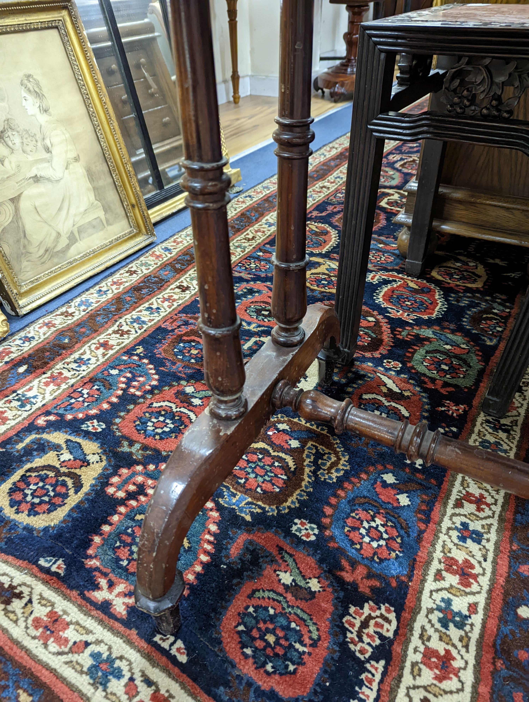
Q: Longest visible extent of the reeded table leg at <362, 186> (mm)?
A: 440 mm
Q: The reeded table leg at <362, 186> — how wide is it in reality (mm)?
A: 38 mm
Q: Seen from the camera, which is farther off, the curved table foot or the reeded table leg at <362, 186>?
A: The reeded table leg
